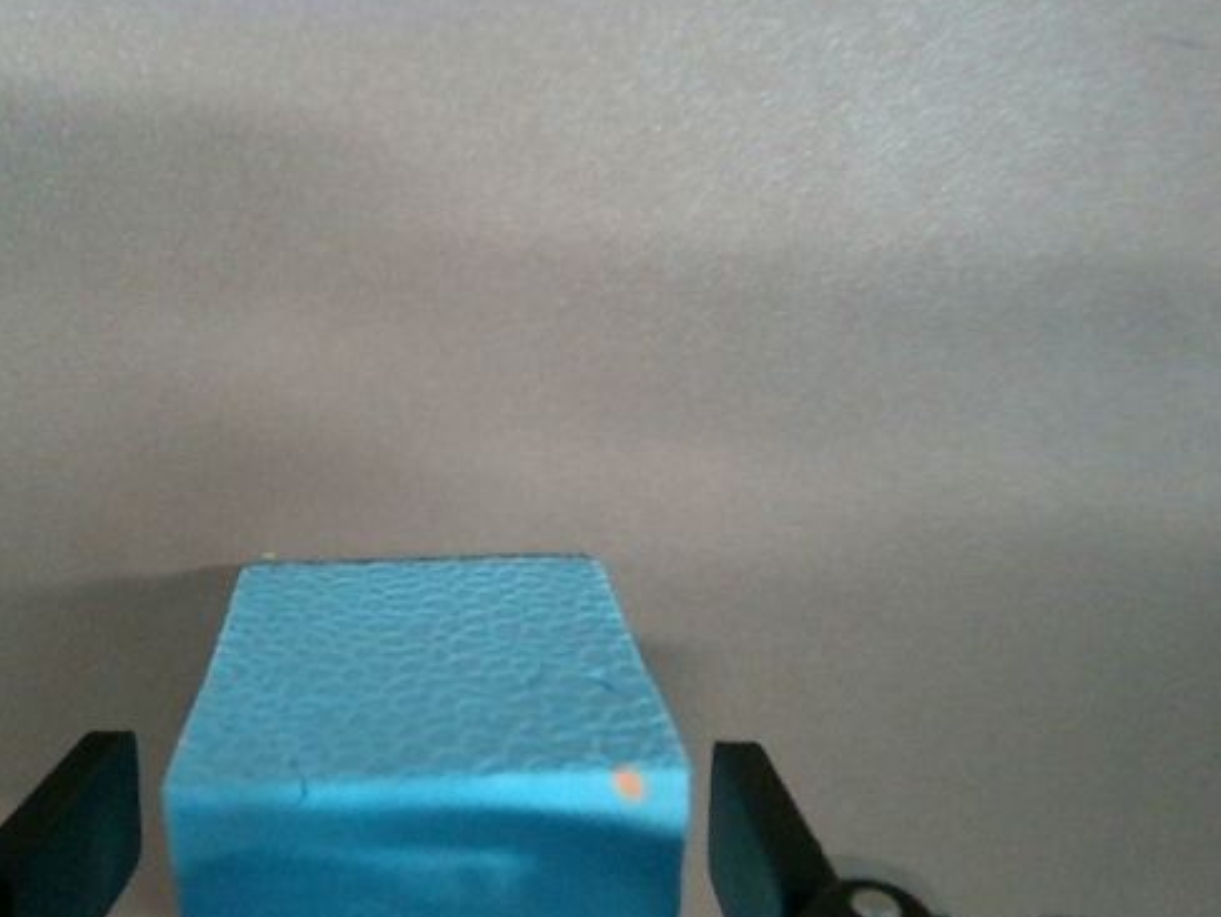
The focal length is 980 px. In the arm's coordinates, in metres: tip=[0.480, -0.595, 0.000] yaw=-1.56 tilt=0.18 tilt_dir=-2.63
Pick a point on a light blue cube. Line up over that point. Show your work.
Light blue cube: at (425, 815)
Where the gripper would land: (425, 765)
Error right in the picture ≈ -0.001 m
Error up in the picture ≈ 0.034 m, after correcting for the viewing angle (in raw pixels, the point is below the landing spot)
Picture right, in the arm's axes = (cos(yaw), sin(yaw)) = (cos(-1.56), sin(-1.56)) = (0.011, -1.000)
Picture up, in the arm's axes = (-sin(yaw), cos(yaw)) = (1.000, 0.011)
Move = error right × picture right + error up × picture up = -0.001 × (0.011, -1.000) + 0.034 × (1.000, 0.011) = (0.034, 0.001) m
Target = tip + move = (0.480, -0.595) + (0.034, 0.001) = (0.514, -0.594) m
Distance to move = √(0.034² + 0.001²) = 0.034 m
Already lined up (within 0.02 m)? 0.034 ≥ 0.02, so no
